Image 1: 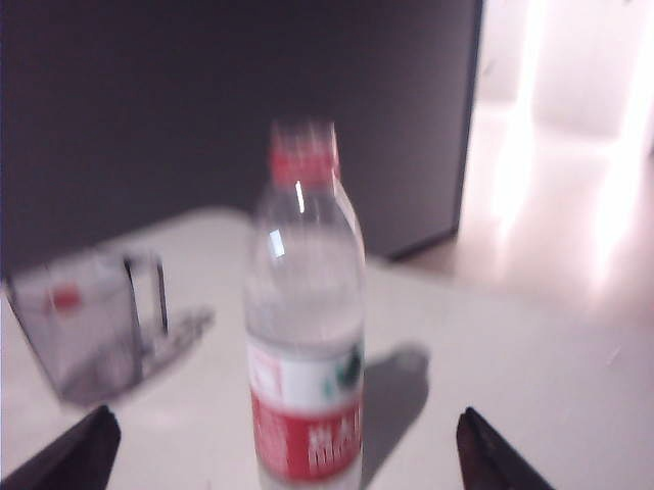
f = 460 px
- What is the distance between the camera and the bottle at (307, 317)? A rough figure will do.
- 22 cm.
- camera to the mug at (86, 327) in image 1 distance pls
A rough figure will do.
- 33 cm.
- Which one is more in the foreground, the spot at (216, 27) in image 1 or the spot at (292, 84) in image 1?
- The spot at (216, 27) in image 1.
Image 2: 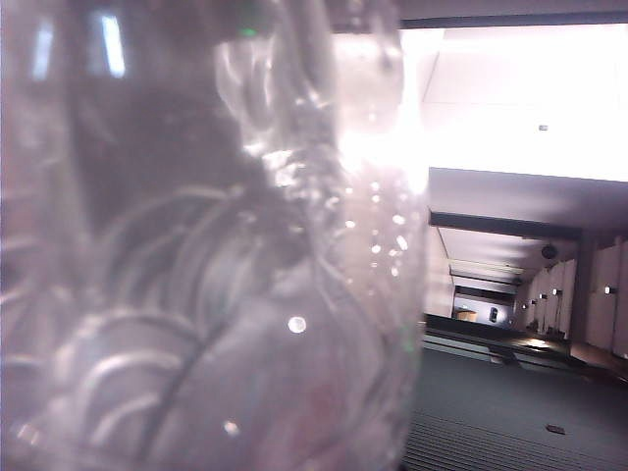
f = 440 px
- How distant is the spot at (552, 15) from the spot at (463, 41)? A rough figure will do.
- 353 cm.
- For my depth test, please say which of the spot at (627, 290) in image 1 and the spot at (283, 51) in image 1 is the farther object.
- The spot at (627, 290) in image 1.
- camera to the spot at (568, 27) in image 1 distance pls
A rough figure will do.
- 464 cm.
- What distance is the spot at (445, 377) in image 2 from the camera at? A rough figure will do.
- 353 cm.
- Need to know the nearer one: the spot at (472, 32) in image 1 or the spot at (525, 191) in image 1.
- The spot at (472, 32) in image 1.
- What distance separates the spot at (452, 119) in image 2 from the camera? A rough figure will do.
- 494 cm.
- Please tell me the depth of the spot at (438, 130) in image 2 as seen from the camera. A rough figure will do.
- 498 cm.
